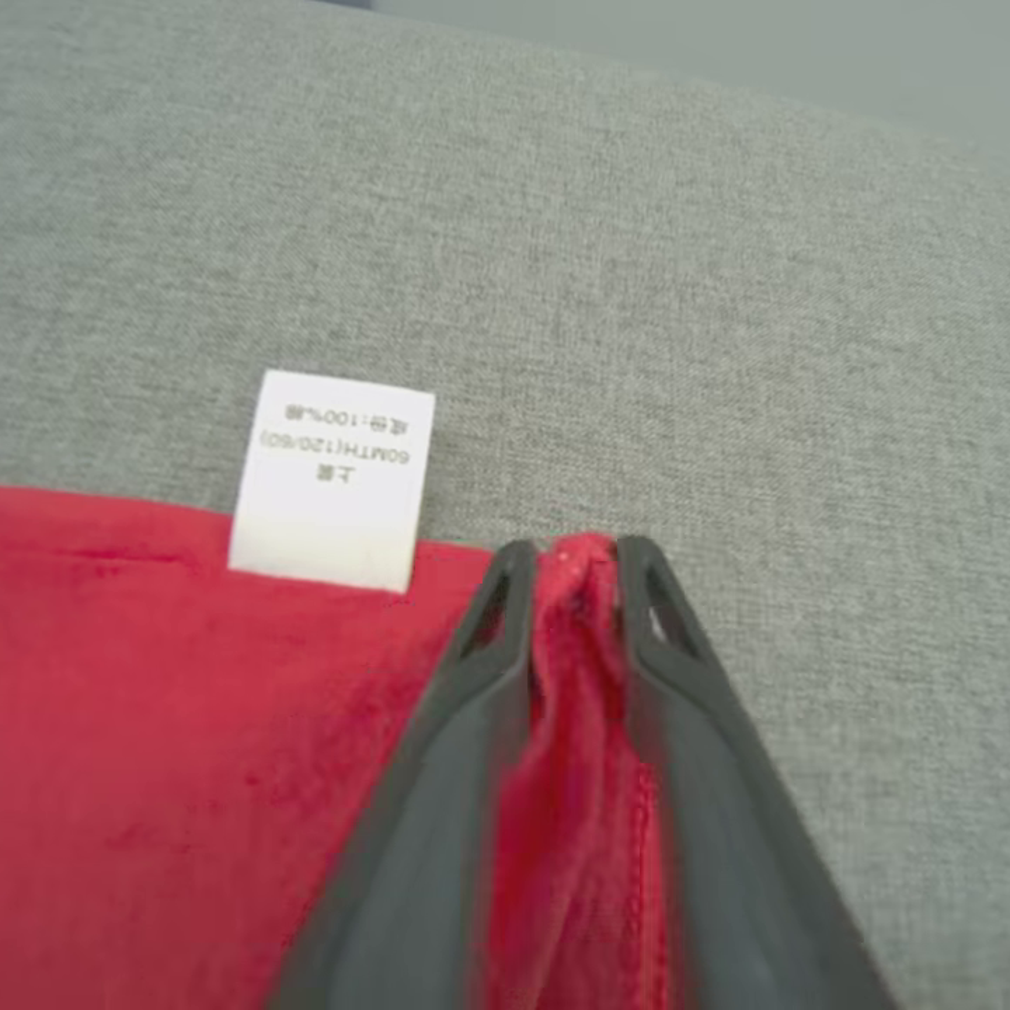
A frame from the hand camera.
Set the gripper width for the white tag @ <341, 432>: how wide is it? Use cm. 2.6 cm
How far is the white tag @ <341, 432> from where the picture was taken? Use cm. 10.2 cm
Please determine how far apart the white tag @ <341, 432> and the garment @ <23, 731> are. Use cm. 5.8 cm
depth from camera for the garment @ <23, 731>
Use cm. 9.1 cm
